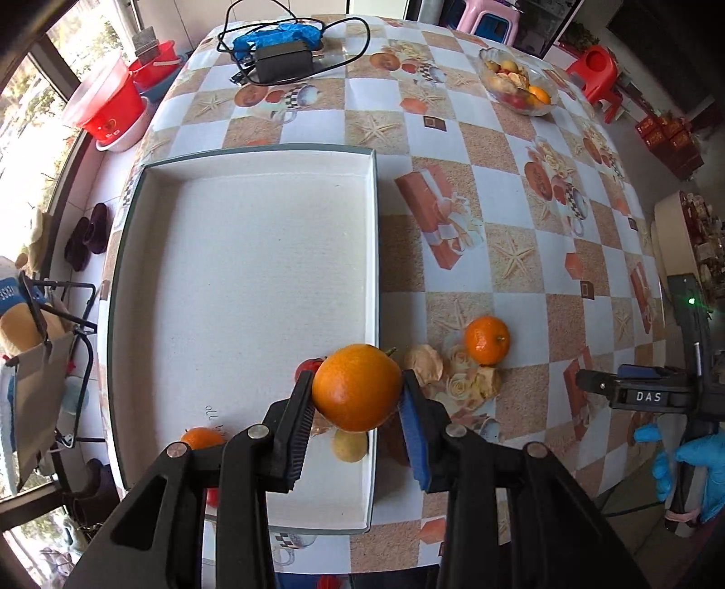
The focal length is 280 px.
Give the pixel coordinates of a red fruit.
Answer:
[308,364]

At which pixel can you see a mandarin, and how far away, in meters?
[487,340], 0.183 meters

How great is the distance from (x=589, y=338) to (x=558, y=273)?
0.08 metres

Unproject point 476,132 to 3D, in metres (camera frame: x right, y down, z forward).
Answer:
(0.133, -0.196, 0.243)

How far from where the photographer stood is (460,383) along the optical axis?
205 millimetres

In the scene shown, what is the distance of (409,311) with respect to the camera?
21.0 cm

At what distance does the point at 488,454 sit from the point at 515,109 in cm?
38.5

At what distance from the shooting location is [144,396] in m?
0.18

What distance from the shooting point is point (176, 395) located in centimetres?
18.2

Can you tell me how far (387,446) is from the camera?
0.20m

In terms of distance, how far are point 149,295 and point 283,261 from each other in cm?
12.4

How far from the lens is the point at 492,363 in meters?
0.19

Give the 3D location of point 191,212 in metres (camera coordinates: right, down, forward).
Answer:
(-0.144, -0.085, 0.203)

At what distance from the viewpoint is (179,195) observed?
8.05 inches

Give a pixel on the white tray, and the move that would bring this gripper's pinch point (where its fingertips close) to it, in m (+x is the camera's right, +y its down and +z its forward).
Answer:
(254,253), offset (-0.078, -0.078, 0.073)

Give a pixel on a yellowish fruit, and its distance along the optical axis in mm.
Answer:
(349, 446), 171 mm

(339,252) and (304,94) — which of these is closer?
(339,252)

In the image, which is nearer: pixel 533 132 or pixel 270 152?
pixel 270 152

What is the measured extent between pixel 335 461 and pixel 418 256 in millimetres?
172

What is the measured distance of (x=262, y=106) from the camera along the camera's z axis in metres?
0.23

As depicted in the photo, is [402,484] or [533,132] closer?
[402,484]
